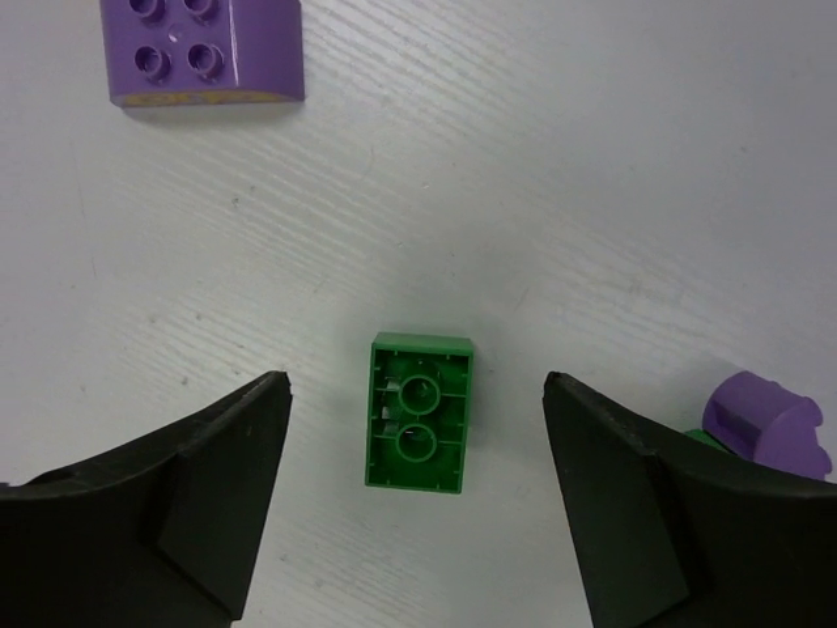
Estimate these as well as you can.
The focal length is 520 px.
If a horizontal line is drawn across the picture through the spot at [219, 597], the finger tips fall above it.
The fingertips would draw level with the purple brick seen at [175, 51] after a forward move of 72 mm.
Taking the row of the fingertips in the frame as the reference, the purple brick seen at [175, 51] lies above it.
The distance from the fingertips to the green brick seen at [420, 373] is 9 mm.
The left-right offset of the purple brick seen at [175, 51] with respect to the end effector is 70 mm to the left.
